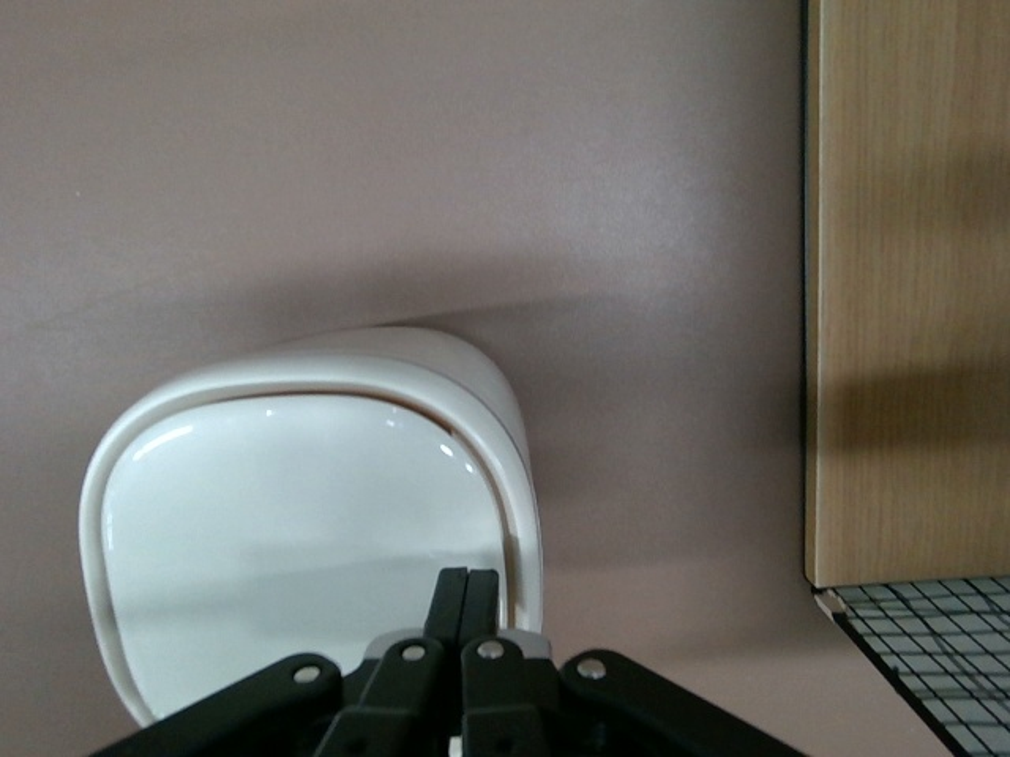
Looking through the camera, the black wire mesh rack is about 25.9 cm away.
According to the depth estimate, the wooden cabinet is 25.7 cm from the camera.
